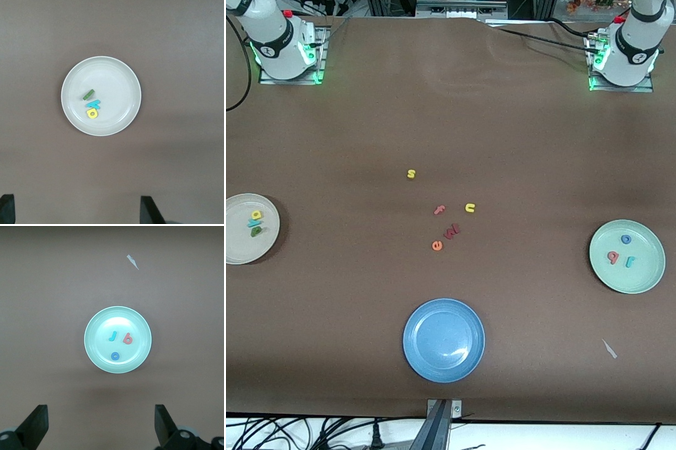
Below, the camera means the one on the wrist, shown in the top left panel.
| lateral gap from the jaws to the beige plate at (120, 83) | 3.2 in to the right |
| fingers to the beige plate at (120, 83) forward along the approach axis | 15.3 in |
